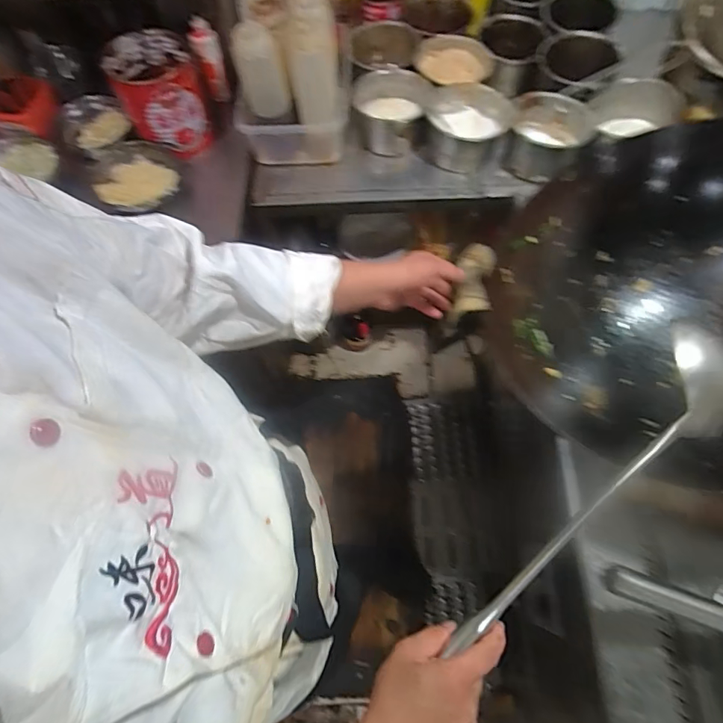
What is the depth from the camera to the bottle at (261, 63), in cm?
75.3
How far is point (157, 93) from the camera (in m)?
0.80
